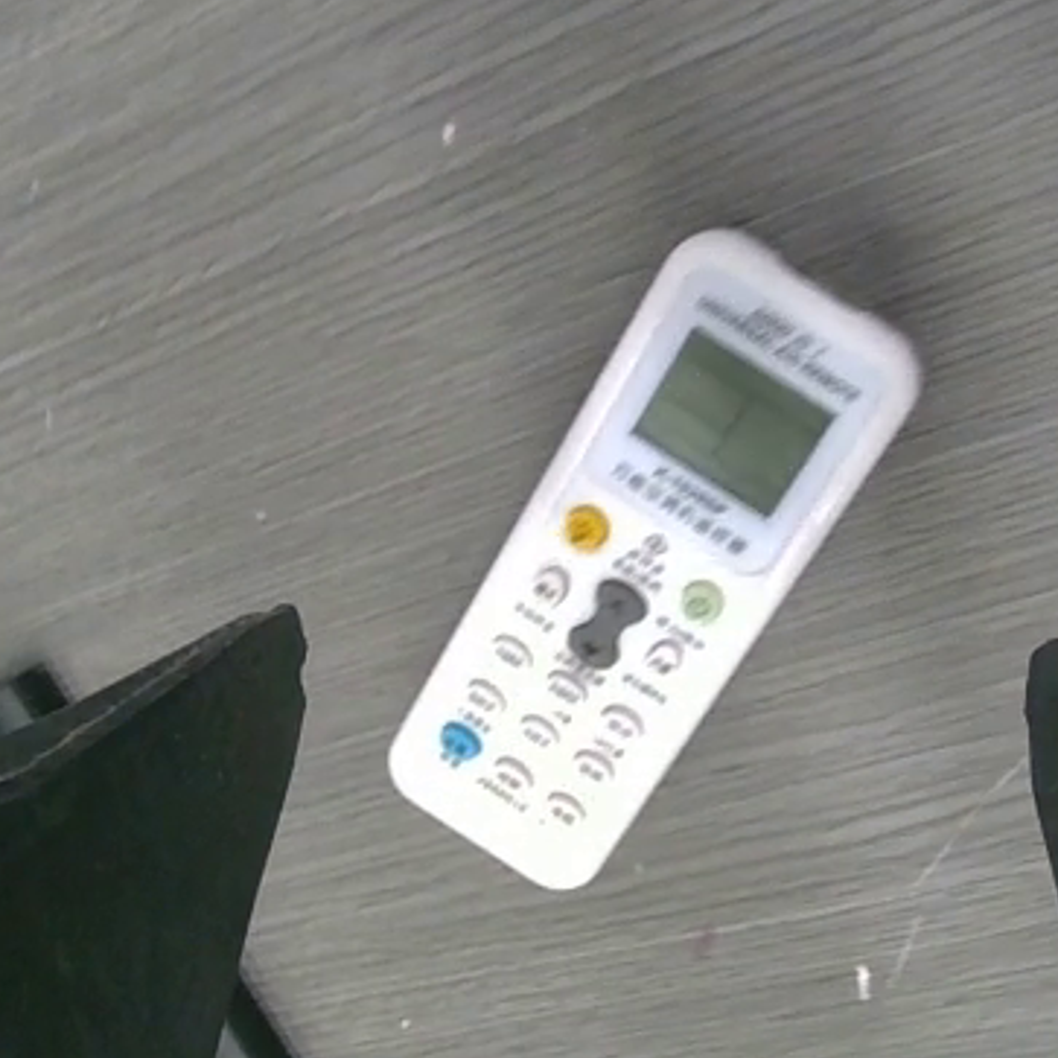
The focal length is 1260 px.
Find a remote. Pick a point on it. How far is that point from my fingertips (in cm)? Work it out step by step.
Where the fingertips would meet: pixel (657, 660), depth ~ 14.9 cm
Remote: pixel (750, 403), depth ~ 21.8 cm
Ahead = object depth - fingertip depth = 21.8 - 14.9 = 6.9 cm
Right of the fingertips ~ 1.5 cm
Down from the fingertips ~ -3.7 cm
Distance = sqrt(ahead**2 + right**2 + down**2) = sqrt(6.9**2 + 1.5**2 + (-3.7)**2) = 8.0 cm
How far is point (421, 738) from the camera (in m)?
0.25
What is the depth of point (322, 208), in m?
0.25
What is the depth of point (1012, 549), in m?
0.24
